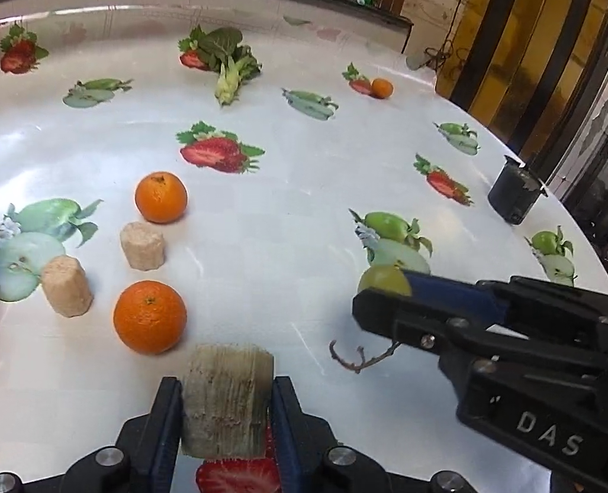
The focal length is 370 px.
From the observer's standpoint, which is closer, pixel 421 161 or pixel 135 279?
pixel 135 279

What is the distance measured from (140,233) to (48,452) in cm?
12.8

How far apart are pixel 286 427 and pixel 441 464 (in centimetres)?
14.3

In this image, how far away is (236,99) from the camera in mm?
407

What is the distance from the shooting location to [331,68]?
570 millimetres

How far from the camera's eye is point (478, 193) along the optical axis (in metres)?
0.44

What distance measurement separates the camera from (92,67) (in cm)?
39.7

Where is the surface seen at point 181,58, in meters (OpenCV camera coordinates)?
(-0.159, -0.277, 0.456)

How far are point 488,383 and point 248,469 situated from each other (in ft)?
0.38

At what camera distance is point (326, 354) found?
202 millimetres

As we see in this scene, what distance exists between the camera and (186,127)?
33.1 cm

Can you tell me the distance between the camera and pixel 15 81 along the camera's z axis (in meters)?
0.34

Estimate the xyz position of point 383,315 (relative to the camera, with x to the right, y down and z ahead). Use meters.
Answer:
(0.035, 0.028, 0.151)

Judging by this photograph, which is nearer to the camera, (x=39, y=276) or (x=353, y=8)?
(x=39, y=276)

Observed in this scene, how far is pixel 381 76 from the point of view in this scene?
2.018ft

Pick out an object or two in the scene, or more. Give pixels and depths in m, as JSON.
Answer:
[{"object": "dark cup", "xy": [514, 191], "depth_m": 0.392}]

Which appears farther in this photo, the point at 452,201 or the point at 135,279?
the point at 452,201
